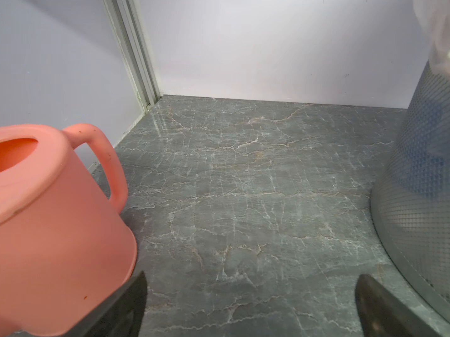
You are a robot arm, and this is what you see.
[request] Is the pink watering can at a distance of less than 70 millimeters from the tips of the gripper fingers? Reply YES or NO.
[reply] NO
